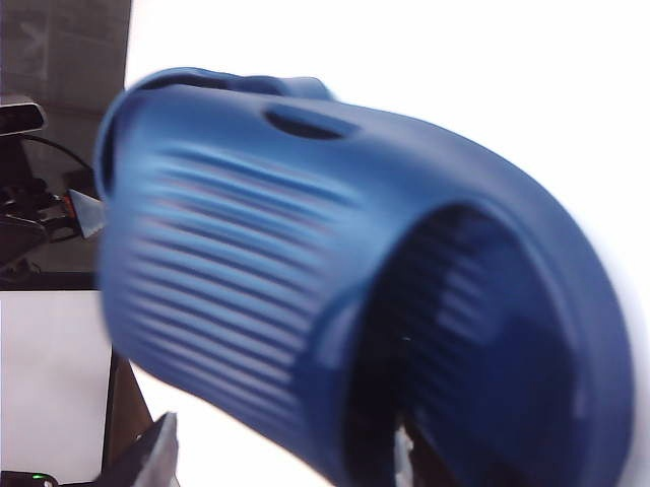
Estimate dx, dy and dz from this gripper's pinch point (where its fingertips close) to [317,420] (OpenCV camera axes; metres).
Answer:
(0.005, 0.010, 0.026)

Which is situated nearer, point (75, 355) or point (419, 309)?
point (419, 309)

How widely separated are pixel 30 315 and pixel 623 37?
3.852 feet

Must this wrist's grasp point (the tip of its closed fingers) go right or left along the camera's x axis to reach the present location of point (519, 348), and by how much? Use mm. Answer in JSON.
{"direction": "right", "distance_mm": 53}

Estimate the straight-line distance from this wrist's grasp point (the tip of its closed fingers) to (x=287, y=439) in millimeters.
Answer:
38

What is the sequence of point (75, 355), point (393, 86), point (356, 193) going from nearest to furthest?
point (356, 193)
point (393, 86)
point (75, 355)

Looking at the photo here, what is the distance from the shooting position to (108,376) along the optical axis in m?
1.152

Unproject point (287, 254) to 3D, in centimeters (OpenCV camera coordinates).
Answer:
(-1.1, 0.3, 12.0)

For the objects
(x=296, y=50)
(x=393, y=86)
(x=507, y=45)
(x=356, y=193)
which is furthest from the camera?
(x=296, y=50)

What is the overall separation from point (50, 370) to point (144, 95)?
114.0cm

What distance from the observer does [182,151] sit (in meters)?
0.134

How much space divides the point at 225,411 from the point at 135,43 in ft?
2.318

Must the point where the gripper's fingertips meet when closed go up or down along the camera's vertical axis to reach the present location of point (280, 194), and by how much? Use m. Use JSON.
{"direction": "up", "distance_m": 0.050}

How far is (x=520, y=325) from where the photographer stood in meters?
0.109

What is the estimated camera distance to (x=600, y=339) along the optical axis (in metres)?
0.102

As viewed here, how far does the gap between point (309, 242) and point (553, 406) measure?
6.7 centimetres

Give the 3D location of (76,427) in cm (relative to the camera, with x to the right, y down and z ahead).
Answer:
(-62.1, 45.4, 113.3)

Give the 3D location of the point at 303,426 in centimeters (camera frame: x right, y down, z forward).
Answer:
(-0.7, 5.0, 12.4)

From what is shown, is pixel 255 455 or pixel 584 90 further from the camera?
pixel 255 455

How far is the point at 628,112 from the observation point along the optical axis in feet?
0.372

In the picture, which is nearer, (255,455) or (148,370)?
(148,370)

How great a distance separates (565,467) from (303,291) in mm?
70

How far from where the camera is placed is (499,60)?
14.7 centimetres

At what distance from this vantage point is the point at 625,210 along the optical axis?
113 mm

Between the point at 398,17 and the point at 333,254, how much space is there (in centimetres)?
12.3

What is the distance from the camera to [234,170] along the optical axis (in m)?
0.128

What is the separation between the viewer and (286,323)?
0.395 ft
